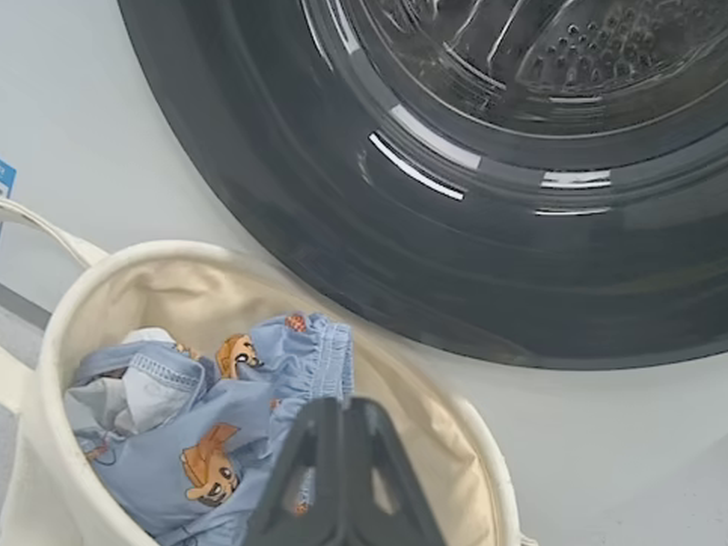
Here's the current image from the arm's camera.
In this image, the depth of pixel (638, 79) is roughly 44.2 centimeters.
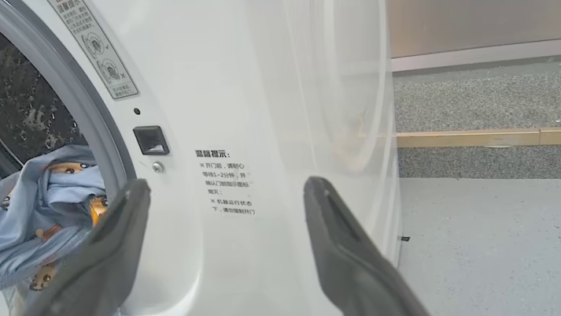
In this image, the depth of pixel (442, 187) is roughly 90.2 centimeters.
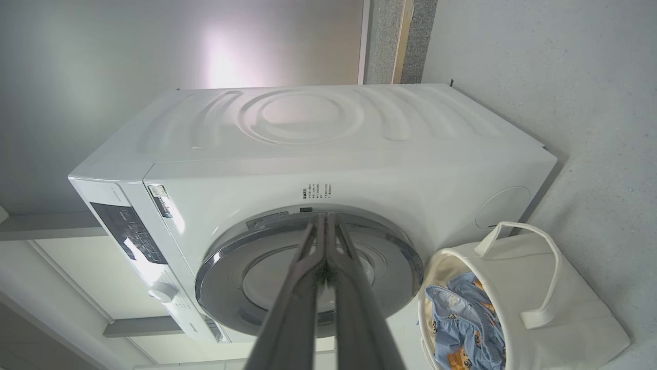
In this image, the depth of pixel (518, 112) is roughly 54.5 centimeters.
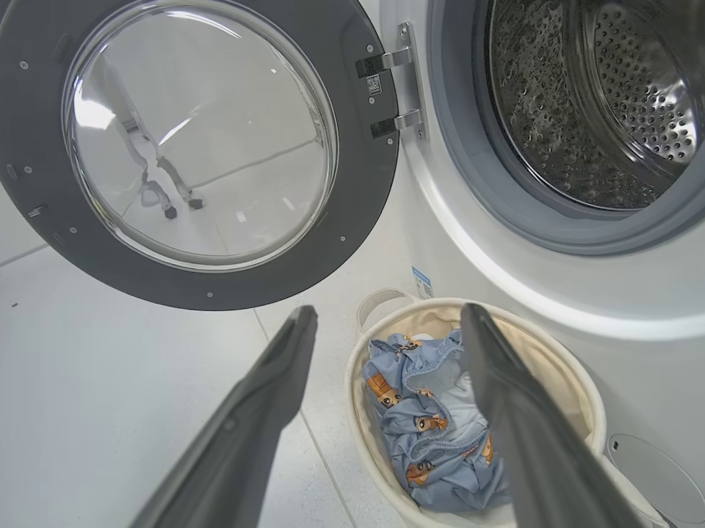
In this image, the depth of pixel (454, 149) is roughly 45.1 centimeters.
